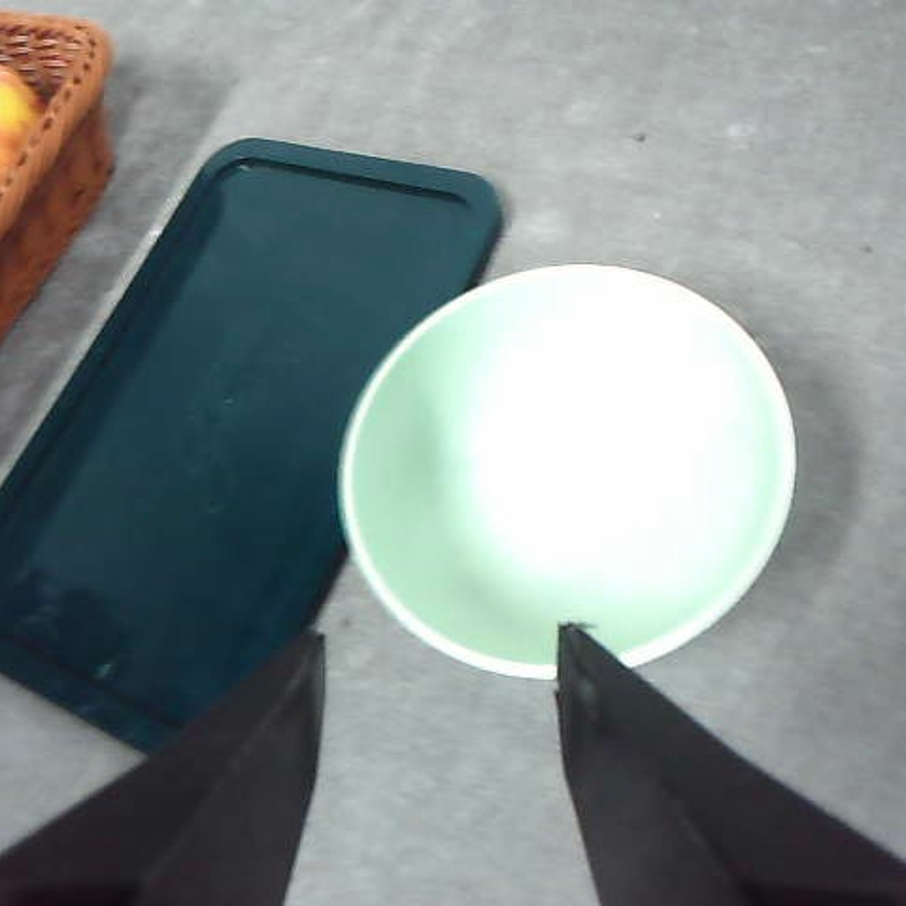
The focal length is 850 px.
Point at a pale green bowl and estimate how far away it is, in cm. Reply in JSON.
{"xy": [569, 452], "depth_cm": 32.3}
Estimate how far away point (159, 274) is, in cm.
40.9
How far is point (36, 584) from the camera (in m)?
0.353
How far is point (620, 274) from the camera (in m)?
0.295
